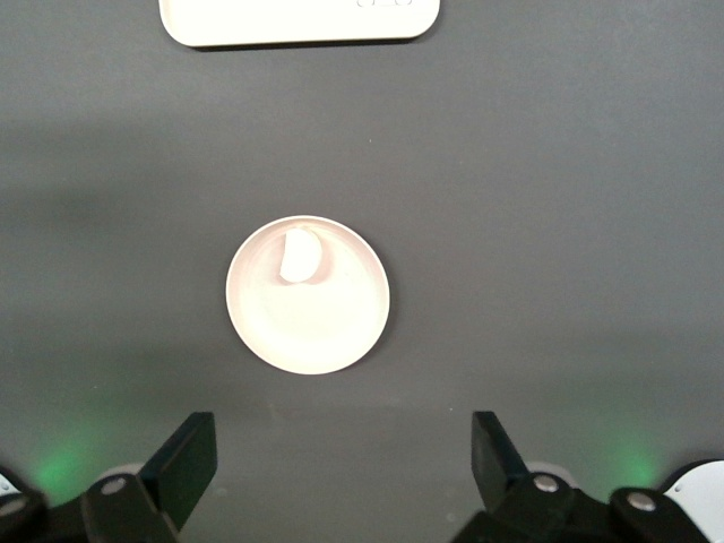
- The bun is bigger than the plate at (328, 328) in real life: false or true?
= false
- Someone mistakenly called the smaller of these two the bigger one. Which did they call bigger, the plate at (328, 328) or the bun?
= the bun
